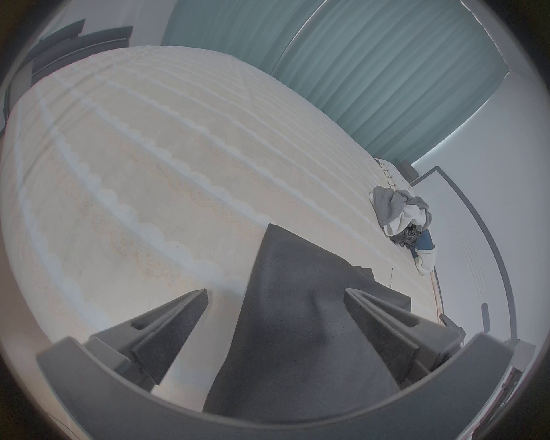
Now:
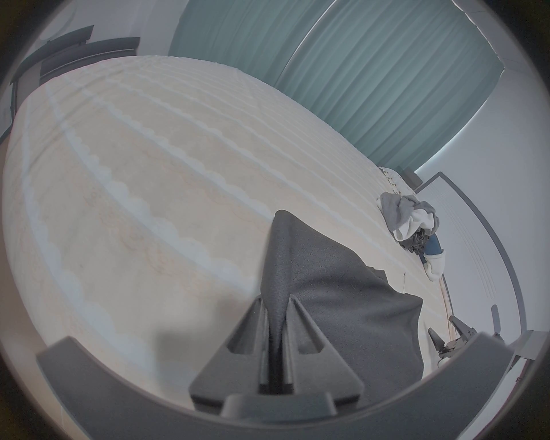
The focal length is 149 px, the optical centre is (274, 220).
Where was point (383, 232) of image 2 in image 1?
[372, 227]
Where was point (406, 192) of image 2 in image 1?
[401, 185]
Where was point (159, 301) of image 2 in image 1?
[150, 300]
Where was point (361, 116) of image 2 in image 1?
[359, 106]
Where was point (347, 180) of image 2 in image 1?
[339, 174]
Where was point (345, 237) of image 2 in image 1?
[331, 234]
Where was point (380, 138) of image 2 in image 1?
[378, 129]
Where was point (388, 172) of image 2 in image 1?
[384, 164]
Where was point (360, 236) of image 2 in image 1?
[347, 233]
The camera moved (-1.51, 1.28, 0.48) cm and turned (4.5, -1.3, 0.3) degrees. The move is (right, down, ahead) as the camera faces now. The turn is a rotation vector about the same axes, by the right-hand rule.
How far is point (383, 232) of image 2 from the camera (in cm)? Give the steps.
Same point in image 1: (372, 227)
Lens distortion: too large to triangulate
Estimated depth ≈ 31.0 cm
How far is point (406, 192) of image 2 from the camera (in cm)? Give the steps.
Same point in image 1: (401, 185)
Lens distortion: too large to triangulate
Estimated depth ≈ 77.1 cm
